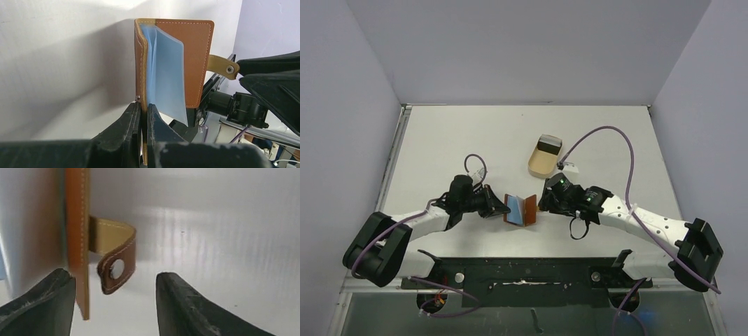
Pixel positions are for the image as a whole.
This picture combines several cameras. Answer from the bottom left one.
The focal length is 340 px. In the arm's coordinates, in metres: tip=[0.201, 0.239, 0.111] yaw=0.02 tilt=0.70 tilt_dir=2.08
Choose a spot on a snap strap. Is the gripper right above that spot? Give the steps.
Snap strap: pixel (114, 259)
Where the gripper would land: (169, 228)
Offset right in the image ≈ -0.018 m
Offset up in the image ≈ -0.009 m
Image right, in the arm's axes = (cos(yaw), sin(yaw)) = (cos(0.02), sin(0.02)) = (1.000, 0.020)
Image up, in the arm's axes = (-sin(yaw), cos(yaw)) = (-0.020, 1.000)
Move = offset right * image right + offset up * image up = -0.018 * (1.000, 0.020) + (-0.009) * (-0.020, 1.000) = (-0.018, -0.009) m
Target = tip + move = (0.201, 0.239) + (-0.018, -0.009) = (0.183, 0.230) m
Length of the move = sqrt((-0.018)^2 + (-0.009)^2) = 0.02012 m
Lined up (within 0.02 m)? 0.02012 >= 0.02, so no
